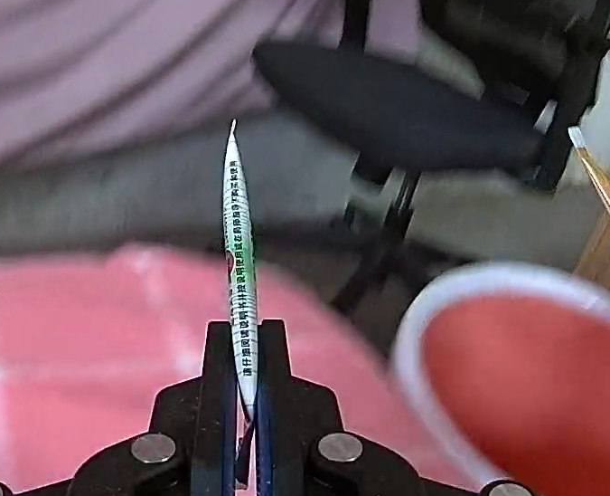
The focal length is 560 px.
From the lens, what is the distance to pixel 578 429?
47.5 centimetres

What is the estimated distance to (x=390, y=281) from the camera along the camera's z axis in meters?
1.114

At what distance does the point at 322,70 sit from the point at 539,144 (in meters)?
0.355

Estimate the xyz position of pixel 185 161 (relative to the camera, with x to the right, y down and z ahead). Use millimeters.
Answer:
(-266, -192, 1213)

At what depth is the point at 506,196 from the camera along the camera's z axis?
1.906m

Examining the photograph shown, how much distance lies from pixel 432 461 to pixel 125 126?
3.014ft

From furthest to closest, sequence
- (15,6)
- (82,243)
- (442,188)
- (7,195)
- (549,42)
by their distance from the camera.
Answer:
(442,188) > (82,243) > (7,195) > (549,42) > (15,6)

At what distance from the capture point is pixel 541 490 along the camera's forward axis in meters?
0.506

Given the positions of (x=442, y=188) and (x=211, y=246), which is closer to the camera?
(x=211, y=246)

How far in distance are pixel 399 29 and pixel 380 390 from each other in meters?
1.046

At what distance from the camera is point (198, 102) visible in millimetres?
1064

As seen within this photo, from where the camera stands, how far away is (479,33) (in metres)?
1.015

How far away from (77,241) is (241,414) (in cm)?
118.4

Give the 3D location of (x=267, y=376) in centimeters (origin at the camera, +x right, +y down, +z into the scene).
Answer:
(-0.7, 2.4, 10.1)

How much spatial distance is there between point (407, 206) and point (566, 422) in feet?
2.025

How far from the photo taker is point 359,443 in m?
0.085

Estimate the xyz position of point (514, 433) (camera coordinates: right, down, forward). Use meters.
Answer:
(0.222, 0.194, 0.530)

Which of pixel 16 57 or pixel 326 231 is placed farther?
pixel 326 231

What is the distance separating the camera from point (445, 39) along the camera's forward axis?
1.091m

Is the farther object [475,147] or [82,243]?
[82,243]

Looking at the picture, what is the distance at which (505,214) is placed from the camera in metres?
1.778

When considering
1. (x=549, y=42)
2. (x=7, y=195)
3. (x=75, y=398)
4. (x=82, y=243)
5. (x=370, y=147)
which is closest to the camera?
(x=75, y=398)

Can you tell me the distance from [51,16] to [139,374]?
2.625 feet
